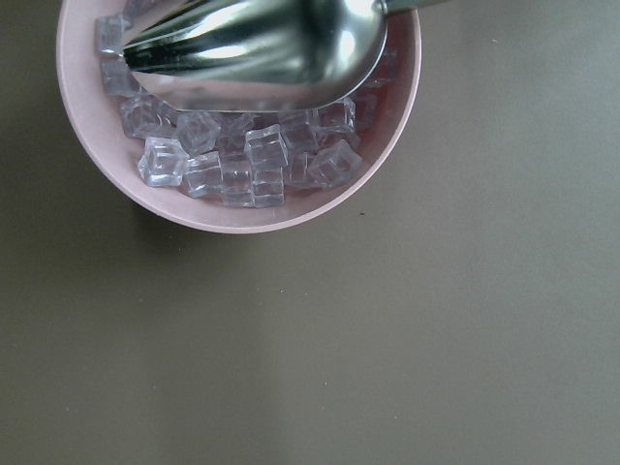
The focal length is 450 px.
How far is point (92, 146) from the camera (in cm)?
24.6
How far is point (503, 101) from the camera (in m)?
0.34
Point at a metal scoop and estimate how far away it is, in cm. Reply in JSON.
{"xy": [218, 55], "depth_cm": 24.5}
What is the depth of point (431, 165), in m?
0.34
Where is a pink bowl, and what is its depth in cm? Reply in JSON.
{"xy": [93, 113], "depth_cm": 25.9}
